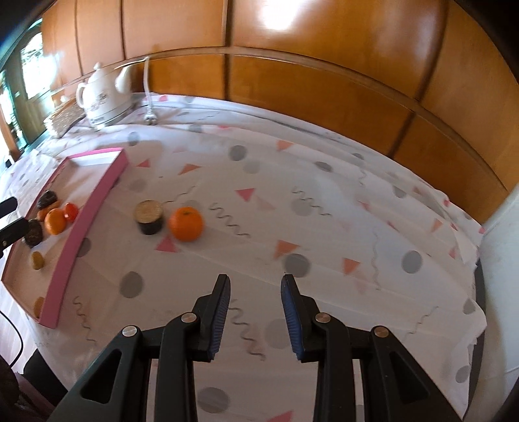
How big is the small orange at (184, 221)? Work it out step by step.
Actual span ≈ 3.9 cm
Endpoints: (175, 210), (197, 238)
Apparent span = √((197 − 175)² + (238 − 210)²) = 36 px
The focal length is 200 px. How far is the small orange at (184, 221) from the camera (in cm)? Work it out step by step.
Distance from the camera = focal length × actual span / apparent span = 200 × 3.9 / 36 = 21.7 cm
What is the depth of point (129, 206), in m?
0.24
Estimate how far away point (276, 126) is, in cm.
34.8
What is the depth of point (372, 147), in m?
0.34
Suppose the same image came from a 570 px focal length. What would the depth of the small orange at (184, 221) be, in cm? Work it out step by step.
Distance from the camera = focal length × actual span / apparent span = 570 × 3.9 / 36 = 61.8 cm
